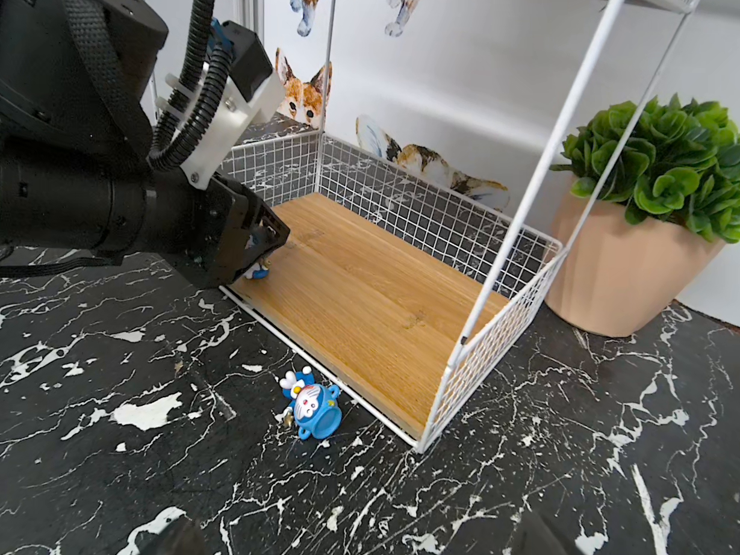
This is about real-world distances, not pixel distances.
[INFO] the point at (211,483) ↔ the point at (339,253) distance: 24.1 centimetres
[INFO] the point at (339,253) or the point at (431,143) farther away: The point at (431,143)
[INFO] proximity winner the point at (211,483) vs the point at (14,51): The point at (14,51)
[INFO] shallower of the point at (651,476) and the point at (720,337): The point at (651,476)
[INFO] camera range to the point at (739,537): 25.9 centimetres
